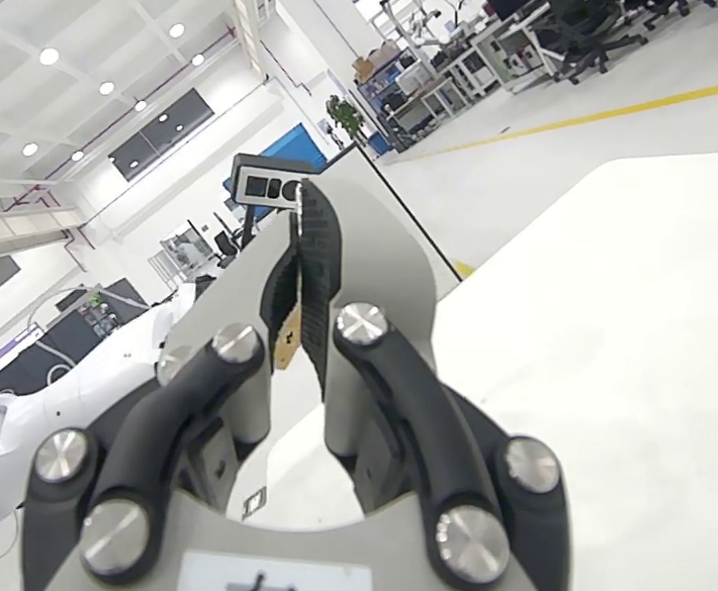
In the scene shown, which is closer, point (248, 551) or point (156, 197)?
point (248, 551)

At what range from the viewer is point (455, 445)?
0.083 meters

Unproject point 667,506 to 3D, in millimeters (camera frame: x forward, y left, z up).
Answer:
(295, -165, -111)

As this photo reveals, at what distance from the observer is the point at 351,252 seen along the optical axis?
107 millimetres

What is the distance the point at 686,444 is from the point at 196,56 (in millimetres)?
7278

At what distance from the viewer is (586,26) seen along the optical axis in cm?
406.4

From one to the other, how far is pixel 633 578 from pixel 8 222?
304.79 inches

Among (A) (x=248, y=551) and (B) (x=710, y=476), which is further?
(B) (x=710, y=476)

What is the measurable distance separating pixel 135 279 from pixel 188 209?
1.302 meters

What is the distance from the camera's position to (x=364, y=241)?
108 millimetres

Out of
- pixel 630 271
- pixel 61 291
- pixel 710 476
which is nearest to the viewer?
pixel 710 476

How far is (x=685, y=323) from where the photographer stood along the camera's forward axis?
37.8 cm

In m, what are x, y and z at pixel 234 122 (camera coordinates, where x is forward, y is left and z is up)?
(6.538, 1.734, 2.517)

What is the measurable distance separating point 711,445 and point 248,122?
7.003m

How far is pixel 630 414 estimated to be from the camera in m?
0.355

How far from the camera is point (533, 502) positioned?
0.083 meters

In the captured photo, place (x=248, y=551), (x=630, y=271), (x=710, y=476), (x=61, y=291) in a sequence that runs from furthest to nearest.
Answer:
(x=61, y=291) > (x=630, y=271) > (x=710, y=476) > (x=248, y=551)

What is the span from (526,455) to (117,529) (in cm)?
6.5

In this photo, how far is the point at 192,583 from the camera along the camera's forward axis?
0.067 m

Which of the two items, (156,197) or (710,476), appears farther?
(156,197)

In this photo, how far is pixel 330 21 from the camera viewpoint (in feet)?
18.013

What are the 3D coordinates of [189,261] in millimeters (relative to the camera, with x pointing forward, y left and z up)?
(6347, 2253, 465)

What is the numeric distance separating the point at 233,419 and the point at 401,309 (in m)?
0.041
